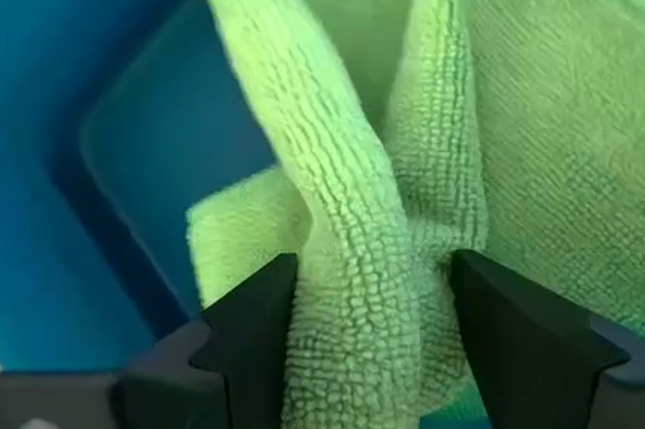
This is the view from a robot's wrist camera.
Q: If the two vertical halves of the frame changed places, would the part of the tray @ (x=3, y=169) be found to the right of the centre line?
A: yes
Q: Moving the bunched lime towel @ (x=504, y=137) away from the photo's centre by pushing: which side is the pusher on, right or left?
A: left
